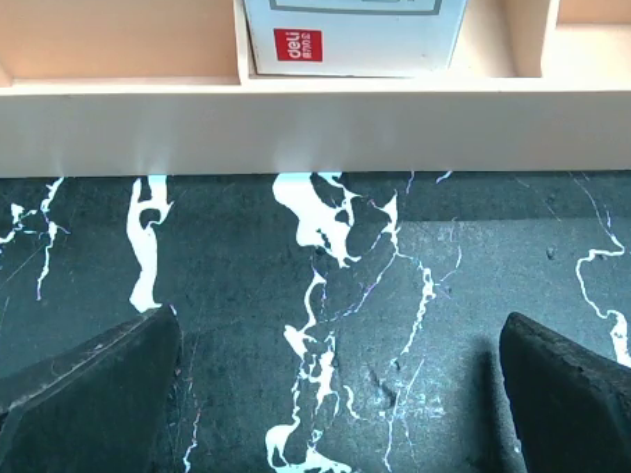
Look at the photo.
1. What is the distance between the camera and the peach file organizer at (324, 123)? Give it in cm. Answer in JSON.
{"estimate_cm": 15.6}
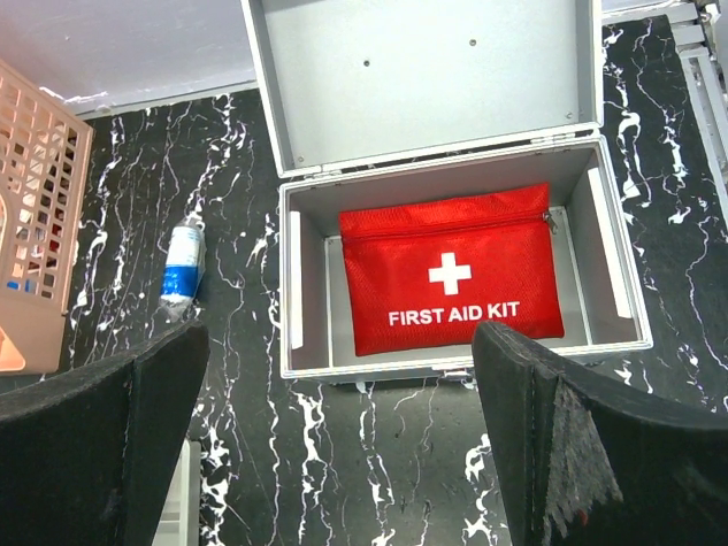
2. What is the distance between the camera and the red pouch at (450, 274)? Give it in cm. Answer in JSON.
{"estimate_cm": 39.8}
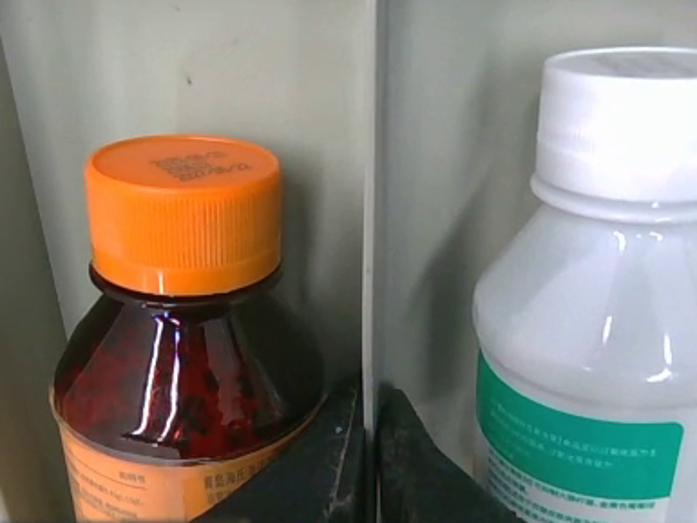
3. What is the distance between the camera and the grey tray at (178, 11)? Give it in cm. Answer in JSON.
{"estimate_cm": 11.7}
